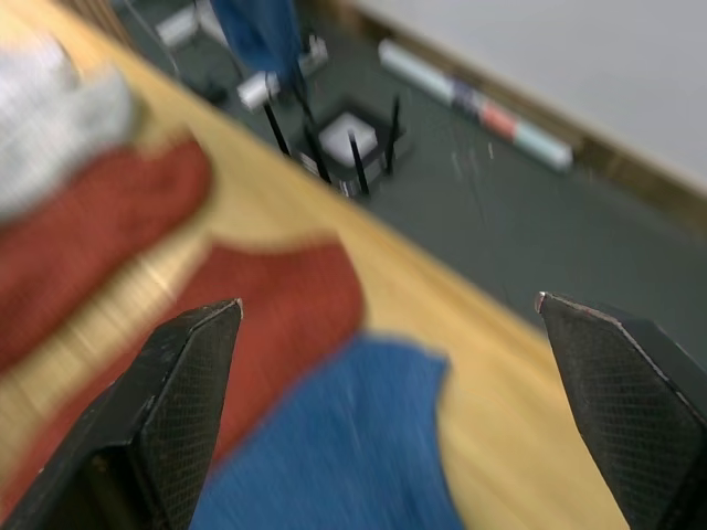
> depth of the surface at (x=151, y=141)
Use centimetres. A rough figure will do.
Maybe 28 cm.
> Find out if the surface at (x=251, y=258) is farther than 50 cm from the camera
no
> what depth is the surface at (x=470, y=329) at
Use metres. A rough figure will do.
The depth is 0.20 m.
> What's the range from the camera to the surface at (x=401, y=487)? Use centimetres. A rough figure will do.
17 cm, roughly.
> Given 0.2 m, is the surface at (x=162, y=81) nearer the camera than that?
no
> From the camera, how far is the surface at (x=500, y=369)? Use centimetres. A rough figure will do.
Estimated at 19 cm.
